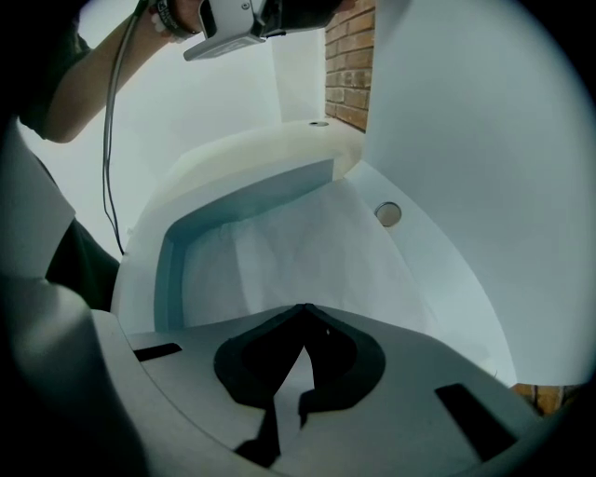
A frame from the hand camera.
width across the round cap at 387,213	3 cm
